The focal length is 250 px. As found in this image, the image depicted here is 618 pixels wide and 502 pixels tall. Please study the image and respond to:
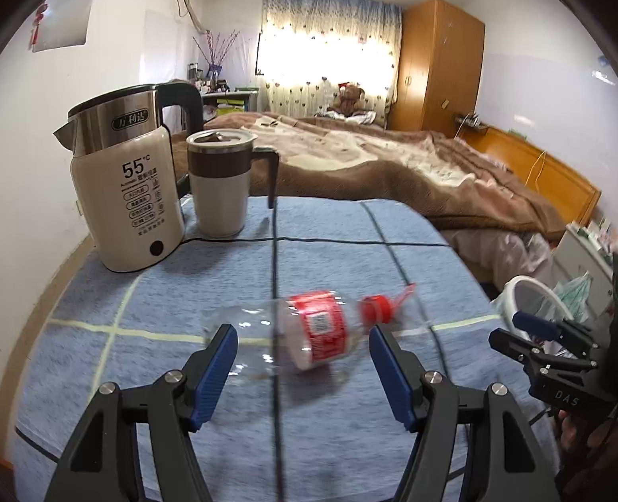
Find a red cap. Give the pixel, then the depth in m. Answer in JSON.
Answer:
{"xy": [375, 308], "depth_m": 0.204}

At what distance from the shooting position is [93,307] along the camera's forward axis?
0.629ft

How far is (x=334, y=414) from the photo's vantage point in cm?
15.7

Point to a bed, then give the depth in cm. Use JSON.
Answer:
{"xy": [385, 169], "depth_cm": 61.3}

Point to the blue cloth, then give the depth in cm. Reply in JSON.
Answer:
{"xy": [146, 300], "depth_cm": 21.7}

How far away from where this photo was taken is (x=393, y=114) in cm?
223.5

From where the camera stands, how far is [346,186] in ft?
1.87

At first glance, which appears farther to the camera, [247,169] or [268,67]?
[268,67]

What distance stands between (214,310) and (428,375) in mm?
204

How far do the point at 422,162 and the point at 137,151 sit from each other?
1.23m

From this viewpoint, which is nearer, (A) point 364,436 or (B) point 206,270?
(A) point 364,436

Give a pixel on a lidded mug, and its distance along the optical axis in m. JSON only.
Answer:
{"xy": [221, 189], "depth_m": 0.278}

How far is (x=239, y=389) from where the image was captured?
16.5 centimetres

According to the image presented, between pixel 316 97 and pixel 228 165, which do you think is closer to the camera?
pixel 228 165

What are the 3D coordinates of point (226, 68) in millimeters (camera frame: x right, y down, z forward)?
(-859, -1972, 1975)

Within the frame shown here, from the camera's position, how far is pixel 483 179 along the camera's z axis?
1.03 metres

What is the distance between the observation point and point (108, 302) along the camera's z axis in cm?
20.2

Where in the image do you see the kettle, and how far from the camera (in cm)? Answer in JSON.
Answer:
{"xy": [126, 196], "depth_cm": 20.6}

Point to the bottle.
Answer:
(293, 336)

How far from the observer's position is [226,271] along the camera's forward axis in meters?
0.27

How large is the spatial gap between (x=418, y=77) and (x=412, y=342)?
2357mm

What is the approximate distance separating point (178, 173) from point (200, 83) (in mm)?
2137

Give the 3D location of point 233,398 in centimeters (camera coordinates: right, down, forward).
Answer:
(-5.8, 11.3, 15.8)
